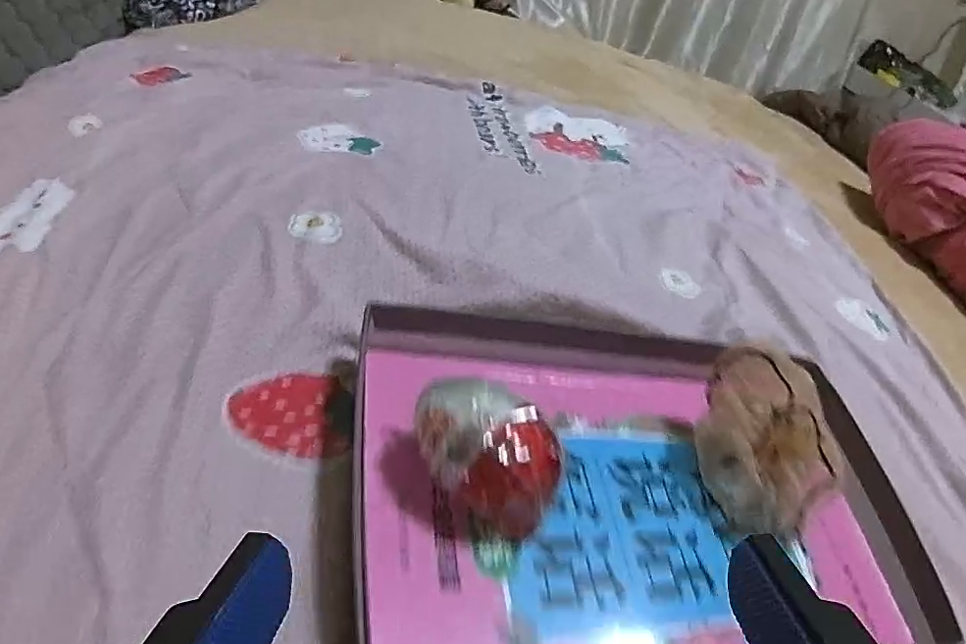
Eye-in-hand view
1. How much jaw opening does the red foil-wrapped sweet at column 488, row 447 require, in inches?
1.9 in.
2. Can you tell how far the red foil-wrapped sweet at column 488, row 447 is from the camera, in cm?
23.8 cm.
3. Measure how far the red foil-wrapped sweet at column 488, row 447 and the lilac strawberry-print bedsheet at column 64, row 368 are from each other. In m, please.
0.214 m.
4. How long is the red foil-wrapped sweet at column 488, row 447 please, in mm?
70 mm.
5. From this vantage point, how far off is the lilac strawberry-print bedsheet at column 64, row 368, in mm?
238 mm.
